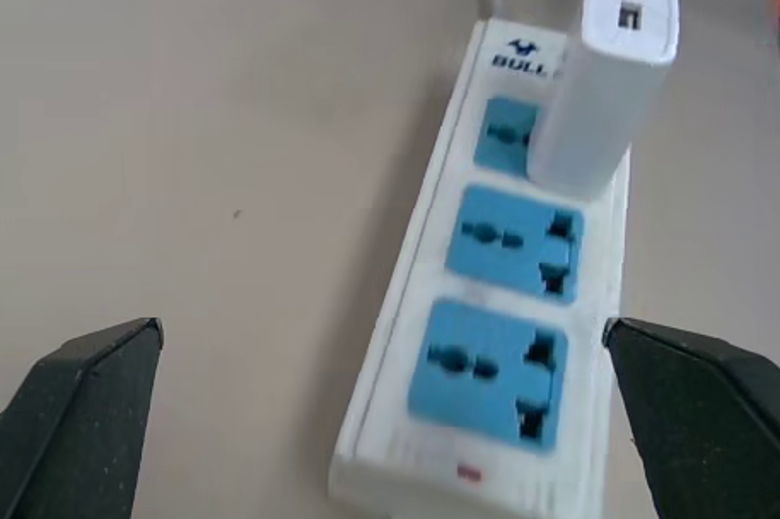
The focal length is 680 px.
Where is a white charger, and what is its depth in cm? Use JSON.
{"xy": [622, 41], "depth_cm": 15.9}
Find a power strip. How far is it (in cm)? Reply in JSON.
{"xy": [475, 439], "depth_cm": 15.8}
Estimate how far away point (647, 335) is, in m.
0.10
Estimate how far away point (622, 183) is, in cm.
19.7
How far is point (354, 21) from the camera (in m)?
0.30
